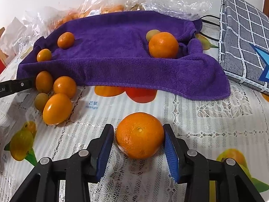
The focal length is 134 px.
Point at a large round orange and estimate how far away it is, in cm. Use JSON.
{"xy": [139, 135], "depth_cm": 9.3}
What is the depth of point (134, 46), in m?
0.221
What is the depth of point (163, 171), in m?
0.100
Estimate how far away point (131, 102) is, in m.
0.154
